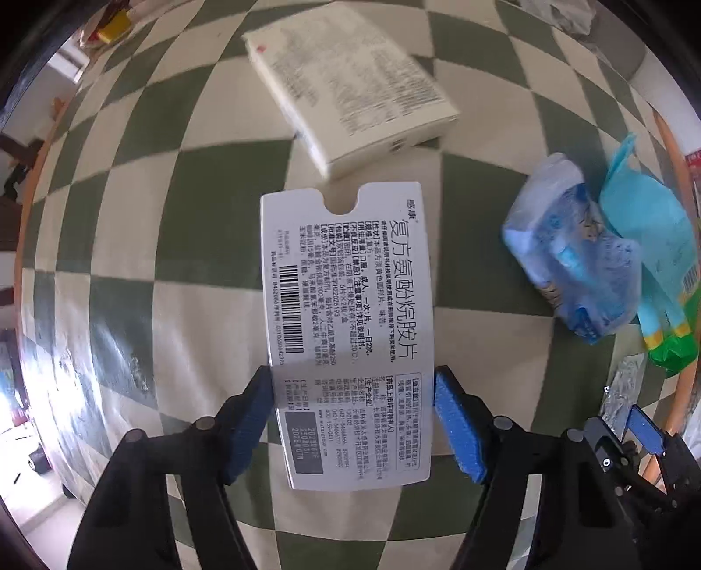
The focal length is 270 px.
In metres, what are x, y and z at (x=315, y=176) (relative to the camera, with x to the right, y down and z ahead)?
(-0.018, -0.065, 0.135)

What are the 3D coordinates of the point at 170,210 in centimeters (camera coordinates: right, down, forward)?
(-11.1, -5.3, 13.6)

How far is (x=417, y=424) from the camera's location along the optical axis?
0.112m

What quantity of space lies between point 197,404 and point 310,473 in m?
0.084

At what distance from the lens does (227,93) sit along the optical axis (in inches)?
5.18

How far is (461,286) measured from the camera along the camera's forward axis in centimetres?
13.6

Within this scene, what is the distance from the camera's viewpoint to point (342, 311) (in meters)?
0.109

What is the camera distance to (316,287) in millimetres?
109

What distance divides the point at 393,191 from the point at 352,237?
0.027 meters

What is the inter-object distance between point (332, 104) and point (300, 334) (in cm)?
11.3

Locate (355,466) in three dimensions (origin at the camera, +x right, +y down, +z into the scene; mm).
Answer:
(3, 82, 112)

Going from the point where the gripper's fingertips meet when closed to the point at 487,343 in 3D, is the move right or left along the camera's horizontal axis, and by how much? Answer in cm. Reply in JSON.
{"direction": "right", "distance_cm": 7.8}

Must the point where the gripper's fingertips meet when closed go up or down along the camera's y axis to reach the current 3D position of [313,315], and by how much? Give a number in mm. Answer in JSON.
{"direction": "up", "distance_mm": 27}

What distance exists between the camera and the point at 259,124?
0.133m

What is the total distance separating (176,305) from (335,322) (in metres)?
0.102

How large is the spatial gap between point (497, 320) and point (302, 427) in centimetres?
11.6

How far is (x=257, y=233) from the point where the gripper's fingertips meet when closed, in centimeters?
8.4

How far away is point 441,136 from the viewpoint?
13.2cm

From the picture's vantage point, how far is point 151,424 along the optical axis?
0.465 feet

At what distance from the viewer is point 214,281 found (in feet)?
0.452

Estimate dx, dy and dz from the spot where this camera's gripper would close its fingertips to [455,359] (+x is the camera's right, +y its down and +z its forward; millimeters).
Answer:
(58, -1, 5)

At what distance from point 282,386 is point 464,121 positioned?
179mm
